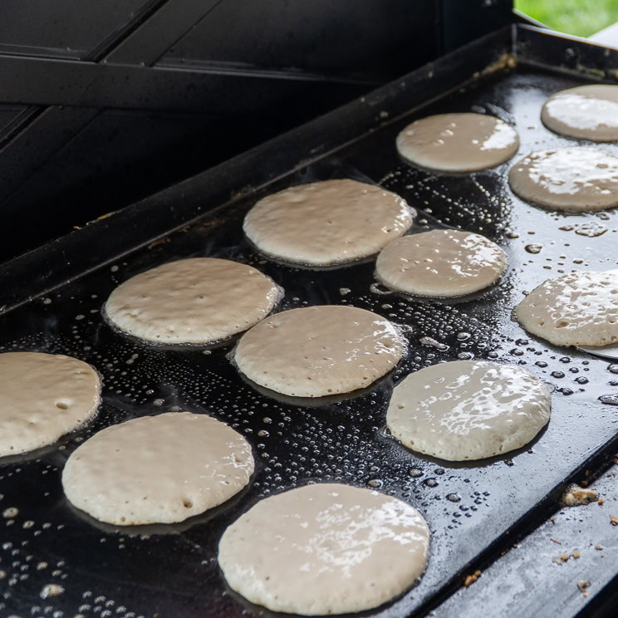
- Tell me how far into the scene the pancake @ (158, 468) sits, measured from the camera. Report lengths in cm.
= 98.5
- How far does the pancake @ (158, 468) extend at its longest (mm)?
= 124
